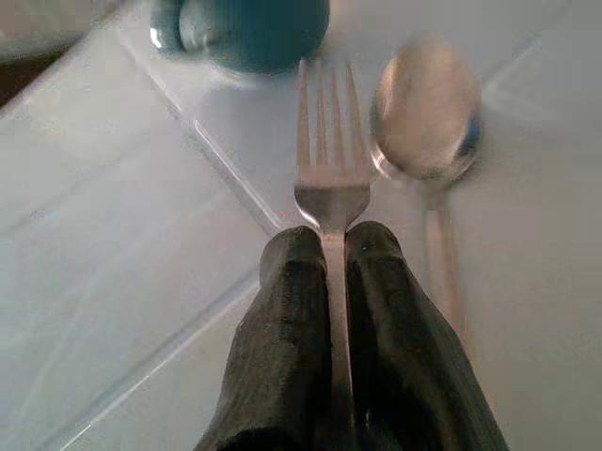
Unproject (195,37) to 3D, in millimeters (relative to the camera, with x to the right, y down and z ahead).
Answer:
(-49, -85, 176)

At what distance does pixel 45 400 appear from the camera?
0.12 metres

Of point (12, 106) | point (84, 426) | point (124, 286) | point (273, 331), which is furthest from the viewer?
point (12, 106)

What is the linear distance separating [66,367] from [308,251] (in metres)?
0.10

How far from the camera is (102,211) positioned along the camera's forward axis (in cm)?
16.2

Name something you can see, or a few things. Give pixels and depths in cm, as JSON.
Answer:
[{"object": "spoon", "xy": [428, 116], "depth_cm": 12.5}, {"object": "fork", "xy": [329, 193], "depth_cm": 11.4}]

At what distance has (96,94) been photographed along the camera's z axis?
0.24 m

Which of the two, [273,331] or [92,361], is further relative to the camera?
[92,361]

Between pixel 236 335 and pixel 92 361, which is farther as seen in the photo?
pixel 92 361

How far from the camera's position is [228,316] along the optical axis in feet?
0.40

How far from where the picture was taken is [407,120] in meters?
0.13

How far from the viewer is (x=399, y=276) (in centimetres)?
7.0

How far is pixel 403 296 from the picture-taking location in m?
0.07

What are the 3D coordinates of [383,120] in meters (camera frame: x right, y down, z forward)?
(0.029, -0.034, 0.132)

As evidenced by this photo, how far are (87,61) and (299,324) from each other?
1.002 ft

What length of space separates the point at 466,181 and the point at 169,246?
0.356 feet

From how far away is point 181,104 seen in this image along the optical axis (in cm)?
19.7

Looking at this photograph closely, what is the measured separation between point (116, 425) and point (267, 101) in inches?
5.52
